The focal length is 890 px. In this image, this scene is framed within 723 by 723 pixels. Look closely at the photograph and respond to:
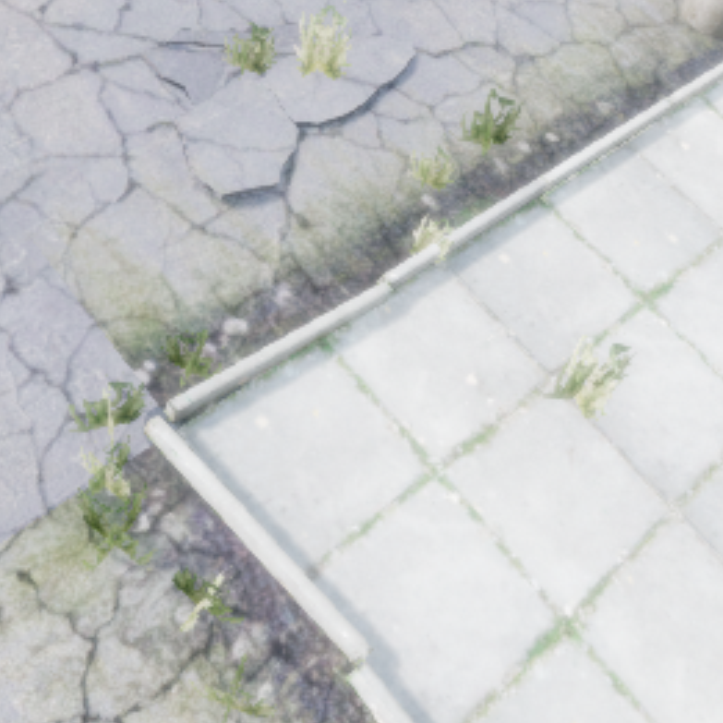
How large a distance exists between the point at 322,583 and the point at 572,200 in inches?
126

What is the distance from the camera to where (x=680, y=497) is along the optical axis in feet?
17.1

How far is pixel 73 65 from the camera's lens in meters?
5.58

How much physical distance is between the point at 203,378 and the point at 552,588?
215cm

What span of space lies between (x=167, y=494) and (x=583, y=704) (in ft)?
7.53

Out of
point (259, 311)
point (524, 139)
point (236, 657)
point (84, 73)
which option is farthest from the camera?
point (524, 139)

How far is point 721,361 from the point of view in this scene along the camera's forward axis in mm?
5774

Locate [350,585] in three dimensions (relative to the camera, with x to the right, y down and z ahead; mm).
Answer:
(-62, 1097, 4491)

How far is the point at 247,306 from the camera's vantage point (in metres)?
5.08

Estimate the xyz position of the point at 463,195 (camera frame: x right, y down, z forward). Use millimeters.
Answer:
(679, -1129, 5891)

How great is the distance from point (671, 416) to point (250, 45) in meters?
3.58

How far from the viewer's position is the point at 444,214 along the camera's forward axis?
18.9 ft

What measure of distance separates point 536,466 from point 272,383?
1550mm

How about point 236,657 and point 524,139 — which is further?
point 524,139

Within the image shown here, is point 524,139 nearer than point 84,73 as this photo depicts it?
No

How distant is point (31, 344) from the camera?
464cm

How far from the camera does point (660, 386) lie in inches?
219

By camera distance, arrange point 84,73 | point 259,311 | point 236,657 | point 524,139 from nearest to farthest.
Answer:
point 236,657
point 259,311
point 84,73
point 524,139

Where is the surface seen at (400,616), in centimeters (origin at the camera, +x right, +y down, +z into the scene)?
(18, 124, 449)

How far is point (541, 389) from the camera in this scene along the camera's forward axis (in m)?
5.32

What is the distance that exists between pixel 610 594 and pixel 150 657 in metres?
2.39

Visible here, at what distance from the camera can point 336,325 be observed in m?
5.07

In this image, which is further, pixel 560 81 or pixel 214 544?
pixel 560 81
